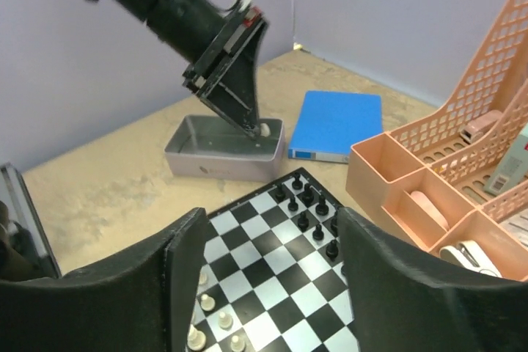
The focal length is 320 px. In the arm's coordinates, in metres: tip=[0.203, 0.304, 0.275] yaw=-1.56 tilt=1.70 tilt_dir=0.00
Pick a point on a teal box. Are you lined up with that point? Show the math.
Teal box: at (526, 150)
Going straight down, the gripper lands: below the image
Gap right in the image ≈ 0.315 m
Gap up in the image ≈ 0.222 m
Image right, in the arm's axes = (cos(yaw), sin(yaw)) = (cos(-1.56), sin(-1.56)) = (0.011, -1.000)
Image up, in the arm's axes = (-sin(yaw), cos(yaw)) = (1.000, 0.011)
Move = gap right × image right + gap up × image up = 0.315 × (0.011, -1.000) + 0.222 × (1.000, 0.011) = (0.225, -0.313) m
New position = tip + move = (0.203, 0.304) + (0.225, -0.313) = (0.428, -0.009) m
Distance to move = √(0.225² + (-0.313)²) = 0.385 m
Lined up (within 0.02 m)? 0.385 ≥ 0.02, so no
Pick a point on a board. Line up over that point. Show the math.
Board: at (273, 273)
Going straight down, the gripper lands: below the image
Gap right in the image ≈ -0.018 m
Gap up in the image ≈ 0.110 m
Image right, in the arm's axes = (cos(yaw), sin(yaw)) = (cos(-1.56), sin(-1.56)) = (0.011, -1.000)
Image up, in the arm's axes = (-sin(yaw), cos(yaw)) = (1.000, 0.011)
Move = gap right × image right + gap up × image up = -0.018 × (0.011, -1.000) + 0.110 × (1.000, 0.011) = (0.110, 0.019) m
New position = tip + move = (0.203, 0.304) + (0.110, 0.019) = (0.313, 0.323) m
Distance to move = √(0.110² + 0.019²) = 0.112 m
Lined up before moving (within 0.02 m)? 0.112 ≥ 0.02, so no
